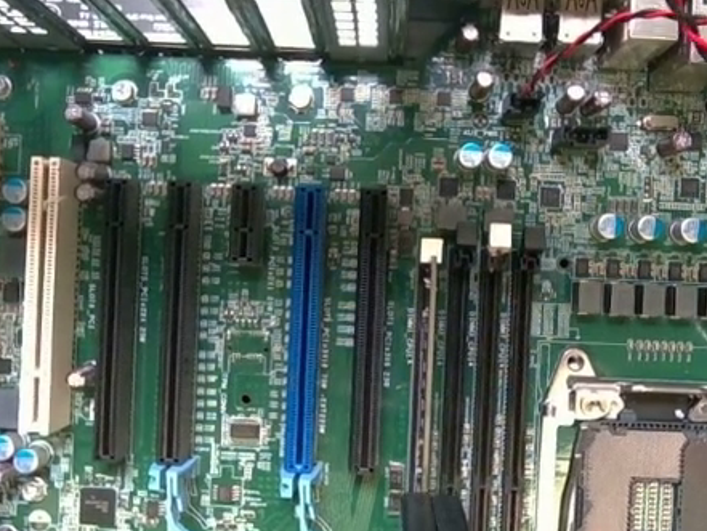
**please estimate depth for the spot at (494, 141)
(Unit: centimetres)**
20.7 centimeters.

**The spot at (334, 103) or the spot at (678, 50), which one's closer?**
The spot at (678, 50).

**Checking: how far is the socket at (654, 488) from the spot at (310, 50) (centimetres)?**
18.1 centimeters.

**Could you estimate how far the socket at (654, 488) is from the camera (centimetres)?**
20.0 centimeters.

